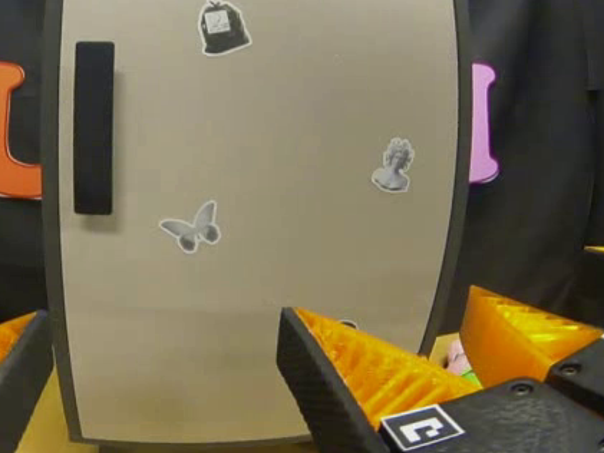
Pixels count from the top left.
The range from the camera to the spot at pixel 213,210 is 36 cm.
The spot at pixel 58,280 is at a depth of 34 cm.
Out of the spot at pixel 548,198 and the spot at pixel 302,224, closest to the camera is the spot at pixel 302,224.
